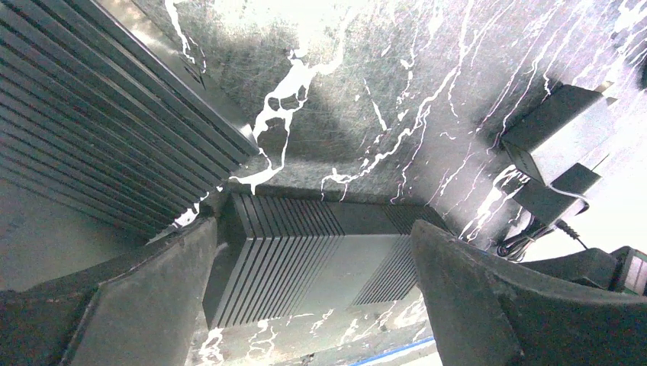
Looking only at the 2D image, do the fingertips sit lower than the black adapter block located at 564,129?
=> Yes.
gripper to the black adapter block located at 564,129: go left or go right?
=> Right.
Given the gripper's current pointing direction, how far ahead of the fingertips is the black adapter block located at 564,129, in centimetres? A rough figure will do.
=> Approx. 6cm.
